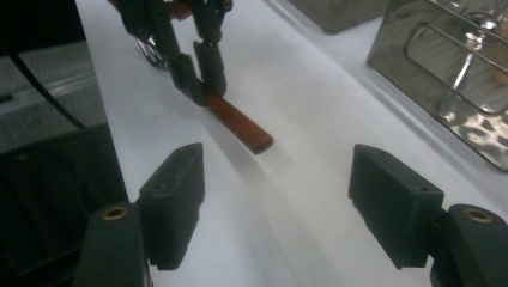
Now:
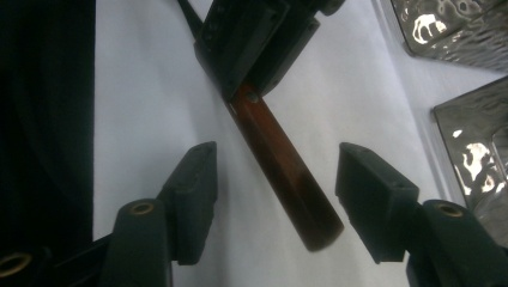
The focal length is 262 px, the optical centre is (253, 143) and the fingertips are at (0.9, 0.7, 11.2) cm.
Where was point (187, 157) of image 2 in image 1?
[169, 159]
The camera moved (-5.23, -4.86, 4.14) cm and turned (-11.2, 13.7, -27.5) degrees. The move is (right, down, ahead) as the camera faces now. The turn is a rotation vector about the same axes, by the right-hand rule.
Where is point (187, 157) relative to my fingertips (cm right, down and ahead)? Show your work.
In image 1: (169, 159)
Lens distortion: small
Without the rotation = (169, 159) rotated by (11.2, -13.7, 27.5) degrees = (107, 45)
Parallax in y = 45 - 157 = -112 px
Pixels from centre = 45 - 143 = -98 px
Depth = (focal length × move down - pixels from centre × move ahead) / parallax = (262 × (-4.86) - (-98) × 4.14) / (-112) = (-1273.32 - (-405.72)) / (-112) = -867.6 / (-112) = 7.7 cm
Right of the camera = (x - centre x) × depth / focal length = (187 - 253) × 7.7 / 262 = -1.9 cm
Down from the camera = (y - centre y) × depth / focal length = (157 - 143) × 7.7 / 262 = 0.4 cm
From the fingertips = (right, down, depth) - fingertips = (-1.9, 0.4, 7.7) - (0.9, 0.7, 11.2) = (-2.8, -0.3, -3.5) cm
Is that point where the fingertips would close? maybe
